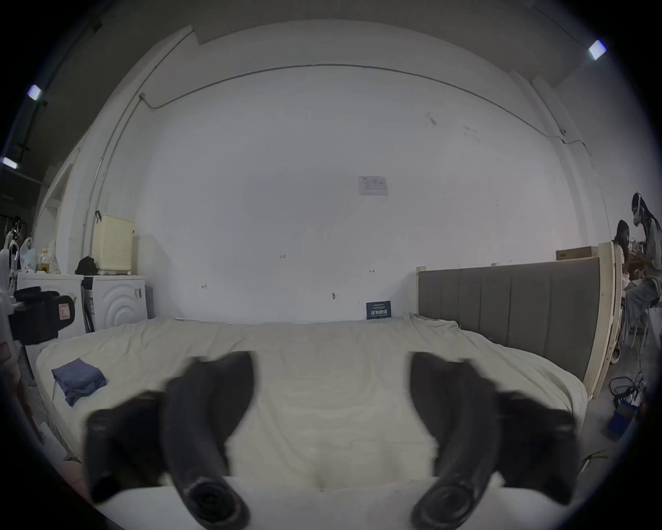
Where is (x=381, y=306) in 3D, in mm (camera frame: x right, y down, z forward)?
(352, 286, 1323)

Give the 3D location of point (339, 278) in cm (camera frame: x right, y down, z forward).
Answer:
(6.1, 9.3, 132.8)

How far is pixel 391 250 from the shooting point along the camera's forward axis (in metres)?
1.353

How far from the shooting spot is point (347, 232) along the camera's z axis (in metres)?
1.350

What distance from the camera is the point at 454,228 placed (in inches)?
54.56

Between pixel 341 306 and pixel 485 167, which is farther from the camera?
pixel 485 167

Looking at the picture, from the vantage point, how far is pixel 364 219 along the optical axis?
136.0cm

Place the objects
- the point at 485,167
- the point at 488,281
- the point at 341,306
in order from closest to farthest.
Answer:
the point at 488,281, the point at 341,306, the point at 485,167

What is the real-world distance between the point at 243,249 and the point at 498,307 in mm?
1479

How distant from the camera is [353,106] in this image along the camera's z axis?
56.06 inches

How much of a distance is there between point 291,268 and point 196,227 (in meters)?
0.869

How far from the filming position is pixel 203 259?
130.3cm

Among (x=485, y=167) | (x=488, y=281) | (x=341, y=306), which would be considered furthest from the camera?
(x=485, y=167)

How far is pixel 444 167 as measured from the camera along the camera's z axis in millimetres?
1418

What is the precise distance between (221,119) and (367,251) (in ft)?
6.189

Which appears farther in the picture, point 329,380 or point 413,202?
point 413,202

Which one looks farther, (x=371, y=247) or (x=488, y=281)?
(x=371, y=247)

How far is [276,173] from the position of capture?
4.455ft

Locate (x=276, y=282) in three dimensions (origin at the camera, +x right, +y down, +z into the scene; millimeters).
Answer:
(-377, 120, 1311)

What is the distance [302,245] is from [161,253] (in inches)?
50.92

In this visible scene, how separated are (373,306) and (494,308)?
2.796 feet

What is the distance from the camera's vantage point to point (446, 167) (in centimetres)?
142.0

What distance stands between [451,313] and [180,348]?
1256 mm
